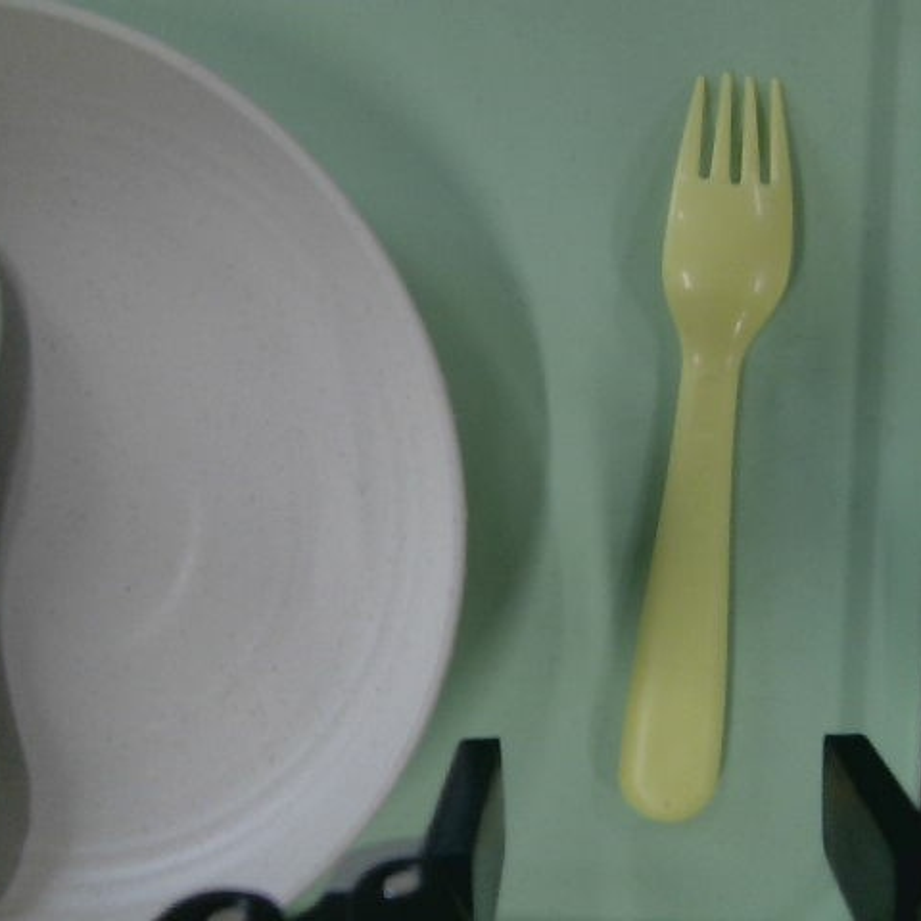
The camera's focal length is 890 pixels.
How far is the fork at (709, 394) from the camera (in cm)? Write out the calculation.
True size ≈ 15.8 cm
Opposite edges: (657, 818), (749, 79)
Size in the image = sqrt((749 - 657)^2 + (818 - 79)^2) = 745 px
Depth = focal length * true size / size in the image = 890 * 15.8 / 745 = 18.9 cm
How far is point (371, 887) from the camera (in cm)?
10.8
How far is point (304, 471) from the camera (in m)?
0.193
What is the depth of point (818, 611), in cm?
19.4
